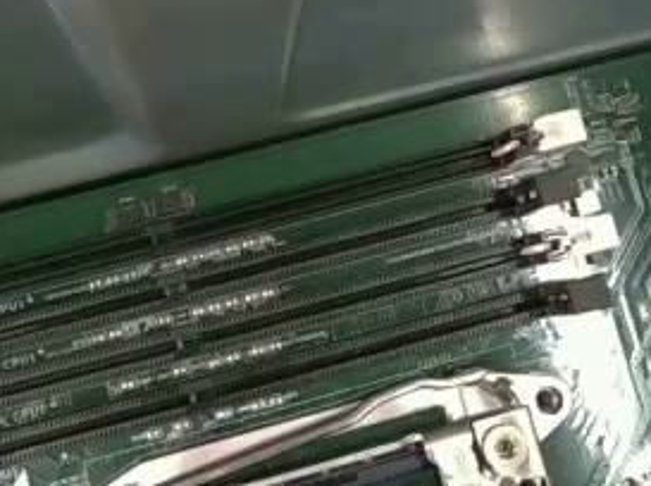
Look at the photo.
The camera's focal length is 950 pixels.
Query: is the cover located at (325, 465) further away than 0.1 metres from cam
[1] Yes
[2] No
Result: [1]
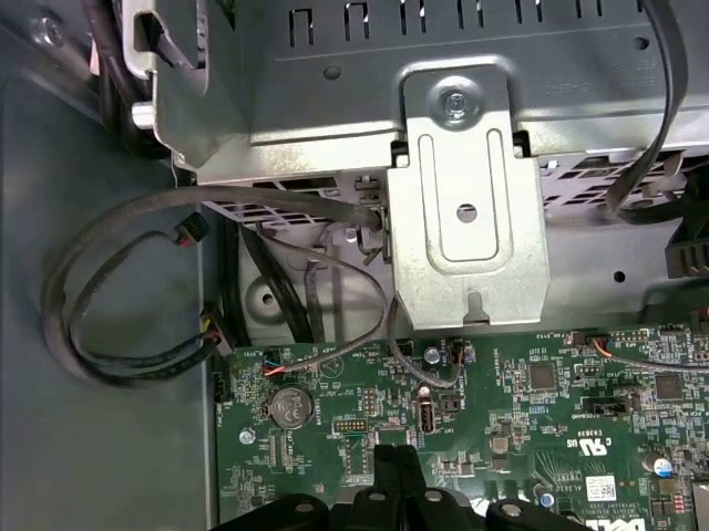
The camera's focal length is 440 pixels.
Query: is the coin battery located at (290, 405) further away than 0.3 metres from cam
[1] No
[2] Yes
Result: [1]
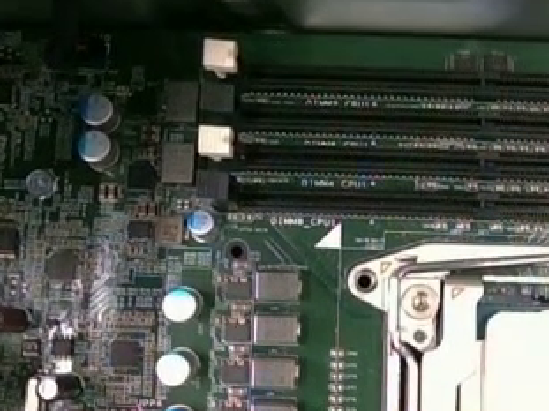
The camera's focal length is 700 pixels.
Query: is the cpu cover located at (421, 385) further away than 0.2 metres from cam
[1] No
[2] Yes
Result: [1]
